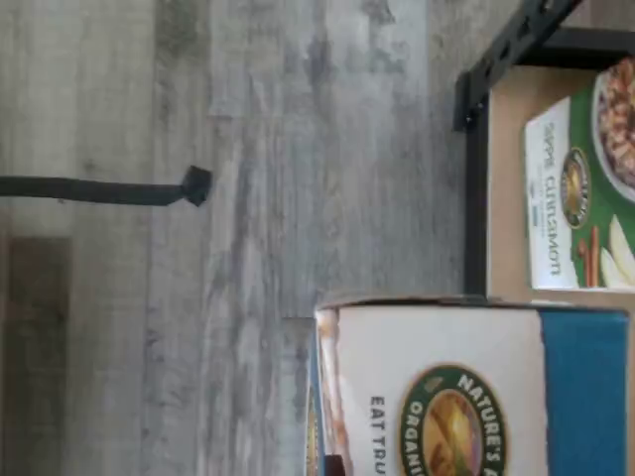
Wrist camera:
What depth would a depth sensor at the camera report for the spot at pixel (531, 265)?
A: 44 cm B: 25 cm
A

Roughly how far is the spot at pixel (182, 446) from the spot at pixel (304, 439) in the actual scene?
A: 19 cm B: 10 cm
B

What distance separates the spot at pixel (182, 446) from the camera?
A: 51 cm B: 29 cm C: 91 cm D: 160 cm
A

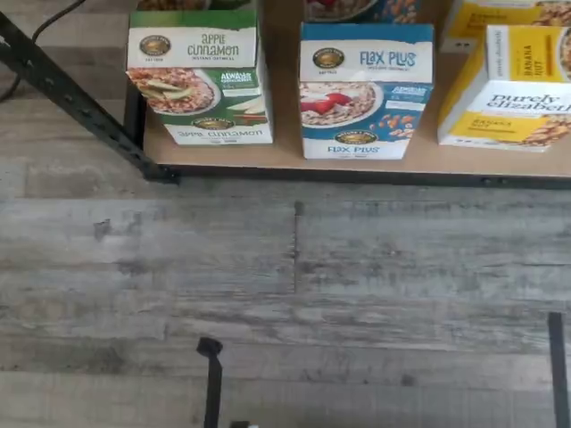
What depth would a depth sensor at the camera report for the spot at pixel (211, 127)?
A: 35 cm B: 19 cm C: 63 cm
C

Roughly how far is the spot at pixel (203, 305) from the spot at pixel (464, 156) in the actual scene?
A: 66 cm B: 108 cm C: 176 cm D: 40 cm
D

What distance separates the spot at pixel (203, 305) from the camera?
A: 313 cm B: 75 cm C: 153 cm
B

